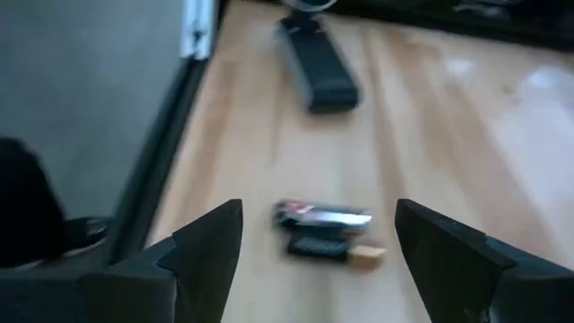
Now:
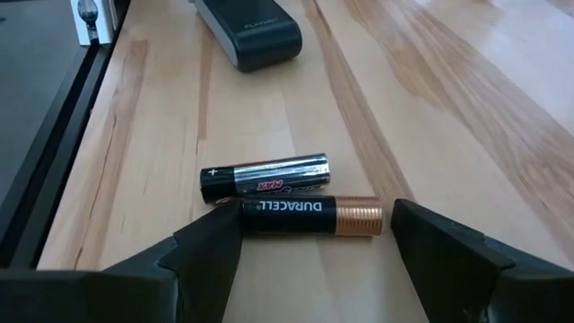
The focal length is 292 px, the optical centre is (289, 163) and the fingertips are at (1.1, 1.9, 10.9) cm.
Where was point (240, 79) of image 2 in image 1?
[307, 118]
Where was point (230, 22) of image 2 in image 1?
[309, 74]
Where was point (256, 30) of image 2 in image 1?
[328, 86]
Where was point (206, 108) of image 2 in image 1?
[278, 138]
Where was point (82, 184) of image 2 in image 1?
[183, 187]
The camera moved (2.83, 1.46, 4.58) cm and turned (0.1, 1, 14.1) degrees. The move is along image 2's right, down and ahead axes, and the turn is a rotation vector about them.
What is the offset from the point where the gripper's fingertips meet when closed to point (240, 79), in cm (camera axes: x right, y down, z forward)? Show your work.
In image 1: (307, 118)
Lens distortion: small
Corrected for the turn = (307, 118) rotated by (-0.1, -1, -14.1) degrees = (291, 116)
Parallax in x = 291 - 240 = 51 px
Pixels from centre = 291 - 289 = 2 px
Depth = (focal length * move right - pixels from centre * move ahead) / parallax = (292 * 2.83 - 2 * 4.58) / 51 = (826.36 - 9.16) / 51 = 817.2 / 51 = 16.0 cm
Right of the camera = (x - centre x) * depth / focal length = (240 - 289) * 16.0 / 292 = -2.7 cm
Down from the camera = (y - centre y) * depth / focal length = (79 - 163) * 16.0 / 292 = -4.6 cm
From the fingertips = (right, down, depth) - fingertips = (-2.7, -4.6, 16.0) - (1.1, 1.9, 10.9) = (-3.8, -6.5, 5.1) cm
Between the fingers? no
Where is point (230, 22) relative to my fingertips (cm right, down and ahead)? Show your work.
In image 1: (309, 74)
Lens distortion: small
Corrected for the turn = (309, 74) rotated by (-0.1, -1, -14.1) degrees = (282, 73)
Parallax in x = 282 - 230 = 52 px
Pixels from centre = 282 - 289 = -7 px
Depth = (focal length * move right - pixels from centre * move ahead) / parallax = (292 * 2.83 - (-7) * 4.58) / 52 = (826.36 - (-32.06)) / 52 = 858.42 / 52 = 16.5 cm
Right of the camera = (x - centre x) * depth / focal length = (230 - 289) * 16.5 / 292 = -3.3 cm
Down from the camera = (y - centre y) * depth / focal length = (22 - 163) * 16.5 / 292 = -8.0 cm
From the fingertips = (right, down, depth) - fingertips = (-3.3, -8.0, 16.5) - (1.1, 1.9, 10.9) = (-4.4, -9.9, 5.6) cm
Between the fingers? no
